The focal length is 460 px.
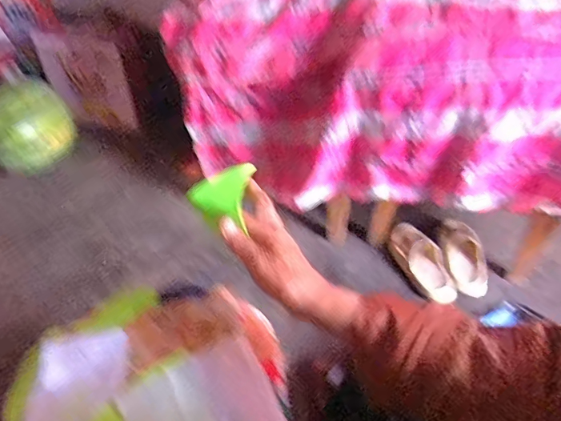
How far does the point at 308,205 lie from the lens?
102.7 centimetres

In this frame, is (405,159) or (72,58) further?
(72,58)

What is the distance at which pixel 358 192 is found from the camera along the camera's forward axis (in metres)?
0.95

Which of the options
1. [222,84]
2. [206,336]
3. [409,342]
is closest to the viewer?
[409,342]

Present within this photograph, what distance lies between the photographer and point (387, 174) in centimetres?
89.2

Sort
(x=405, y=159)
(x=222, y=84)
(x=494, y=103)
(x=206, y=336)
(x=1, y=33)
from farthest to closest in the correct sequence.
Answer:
(x=1, y=33) > (x=222, y=84) > (x=405, y=159) > (x=494, y=103) > (x=206, y=336)

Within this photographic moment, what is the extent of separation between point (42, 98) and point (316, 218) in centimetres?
85.2

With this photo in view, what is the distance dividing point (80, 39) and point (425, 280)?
1.18 m

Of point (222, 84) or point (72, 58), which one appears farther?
point (72, 58)

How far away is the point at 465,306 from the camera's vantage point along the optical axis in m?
1.07

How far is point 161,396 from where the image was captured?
466mm

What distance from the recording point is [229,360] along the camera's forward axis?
1.646 feet

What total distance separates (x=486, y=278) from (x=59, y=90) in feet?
4.52

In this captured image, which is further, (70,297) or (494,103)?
(70,297)

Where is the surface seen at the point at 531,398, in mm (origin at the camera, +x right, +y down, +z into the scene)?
(185, 138, 339)

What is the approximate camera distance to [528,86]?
27.43 inches

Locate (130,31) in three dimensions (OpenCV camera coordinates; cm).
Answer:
(-43.4, -51.9, 133.3)

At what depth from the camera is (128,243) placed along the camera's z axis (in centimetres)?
119.8

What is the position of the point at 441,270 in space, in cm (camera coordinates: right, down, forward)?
(39.3, 14.6, 112.2)

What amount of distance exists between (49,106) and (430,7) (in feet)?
3.50

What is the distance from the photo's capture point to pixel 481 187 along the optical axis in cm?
82.0

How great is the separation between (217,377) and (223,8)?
2.290 ft

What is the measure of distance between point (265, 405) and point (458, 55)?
59.2 centimetres
